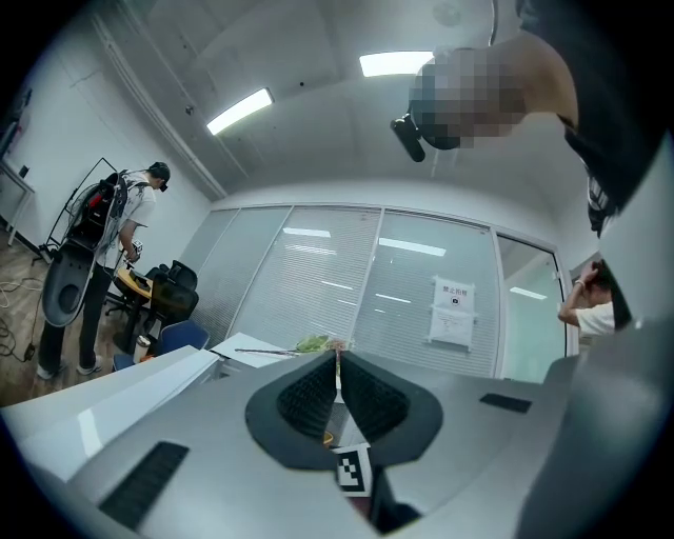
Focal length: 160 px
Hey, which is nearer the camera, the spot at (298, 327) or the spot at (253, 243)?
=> The spot at (298, 327).
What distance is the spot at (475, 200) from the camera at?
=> 4.1 ft.
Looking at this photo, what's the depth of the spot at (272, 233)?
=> 5.7 ft.
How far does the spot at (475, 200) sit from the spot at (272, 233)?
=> 7.4 ft.
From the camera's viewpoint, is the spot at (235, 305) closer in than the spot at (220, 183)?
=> Yes.
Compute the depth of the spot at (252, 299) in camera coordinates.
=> 4.7 ft.
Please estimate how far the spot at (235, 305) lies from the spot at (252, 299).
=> 0.8 ft.
